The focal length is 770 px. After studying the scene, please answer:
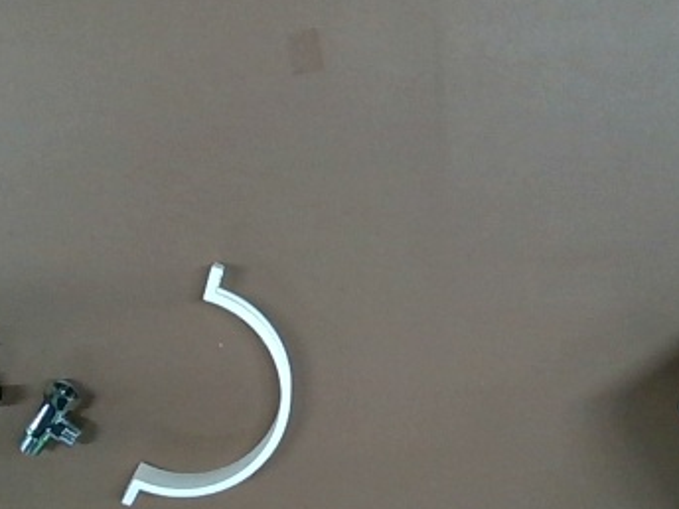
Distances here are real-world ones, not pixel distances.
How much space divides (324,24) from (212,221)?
0.164 m

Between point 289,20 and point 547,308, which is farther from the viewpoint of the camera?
point 547,308

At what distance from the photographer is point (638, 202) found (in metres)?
0.574

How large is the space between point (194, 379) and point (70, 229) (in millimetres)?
146

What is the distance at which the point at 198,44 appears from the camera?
541mm

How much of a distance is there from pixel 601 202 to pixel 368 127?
0.181 meters

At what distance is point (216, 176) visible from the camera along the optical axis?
0.556 meters

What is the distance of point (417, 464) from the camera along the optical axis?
1.958 feet

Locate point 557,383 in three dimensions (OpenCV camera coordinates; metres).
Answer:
(0.166, 0.098, 0.592)

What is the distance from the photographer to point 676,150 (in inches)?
22.43

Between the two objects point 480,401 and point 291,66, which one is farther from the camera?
point 480,401

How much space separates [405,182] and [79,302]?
25.9cm

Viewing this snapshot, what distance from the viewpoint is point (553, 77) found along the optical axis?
0.558m

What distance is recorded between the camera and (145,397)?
0.578 meters

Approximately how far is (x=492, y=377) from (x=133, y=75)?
34.9 cm

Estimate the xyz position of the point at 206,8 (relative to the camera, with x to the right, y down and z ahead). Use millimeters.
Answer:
(-95, -175, 537)

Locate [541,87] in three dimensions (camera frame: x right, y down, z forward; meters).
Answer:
(0.145, -0.120, 0.558)

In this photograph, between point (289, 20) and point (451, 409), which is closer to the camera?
point (289, 20)

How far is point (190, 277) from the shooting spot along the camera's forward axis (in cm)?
56.6

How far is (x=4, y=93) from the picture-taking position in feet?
1.767

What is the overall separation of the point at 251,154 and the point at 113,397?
21.3cm
